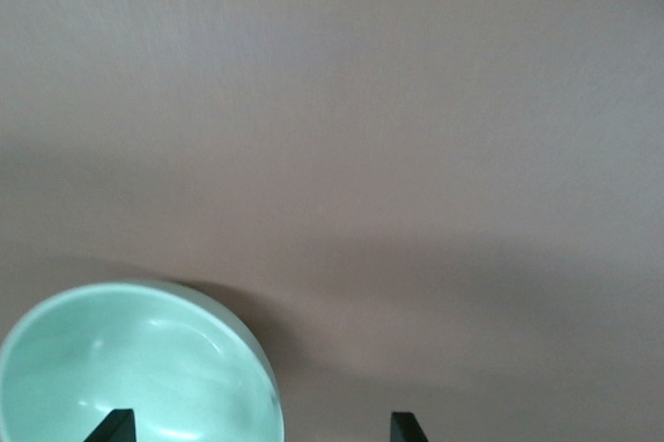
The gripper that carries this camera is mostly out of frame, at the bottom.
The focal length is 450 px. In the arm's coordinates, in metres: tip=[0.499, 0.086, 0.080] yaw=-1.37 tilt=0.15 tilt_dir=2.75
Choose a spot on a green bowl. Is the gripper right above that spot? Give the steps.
Green bowl: pixel (156, 350)
Spot straight below the gripper: (287, 334)
Gap right in the image ≈ -0.074 m
Gap up in the image ≈ -0.011 m
Image right, in the arm's axes = (cos(yaw), sin(yaw)) = (cos(-1.37), sin(-1.37)) = (0.199, -0.980)
Image up, in the arm's axes = (-sin(yaw), cos(yaw)) = (0.980, 0.199)
Move = gap right × image right + gap up × image up = -0.074 × (0.199, -0.980) + (-0.011) × (0.980, 0.199) = (-0.026, 0.070) m
Target = tip + move = (0.499, 0.086) + (-0.026, 0.070) = (0.473, 0.156) m
Length of the move = √((-0.026)² + 0.070²) = 0.075 m
Lined up (within 0.02 m)? 0.075 ≥ 0.02, so no
